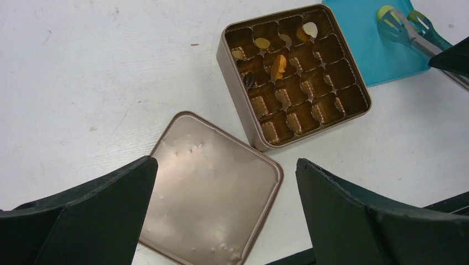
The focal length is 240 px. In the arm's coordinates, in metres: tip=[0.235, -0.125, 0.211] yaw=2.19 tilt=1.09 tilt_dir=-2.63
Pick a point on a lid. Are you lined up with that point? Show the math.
Lid: pixel (219, 181)
Spot straight below the gripper: (201, 173)
Offset right in the image ≈ 0.026 m
Offset up in the image ≈ -0.011 m
Image right, in the arm's axes = (cos(yaw), sin(yaw)) = (cos(2.19), sin(2.19)) = (-0.580, 0.814)
Image up, in the arm's axes = (-sin(yaw), cos(yaw)) = (-0.814, -0.580)
Move = offset right × image right + offset up × image up = 0.026 × (-0.580, 0.814) + (-0.011) × (-0.814, -0.580) = (-0.006, 0.028) m
New position = tip + move = (0.235, -0.125) + (-0.006, 0.028) = (0.229, -0.097) m
Distance to move = √((-0.006)² + 0.028²) = 0.029 m
Lined up (within 0.02 m)? 0.029 ≥ 0.02, so no
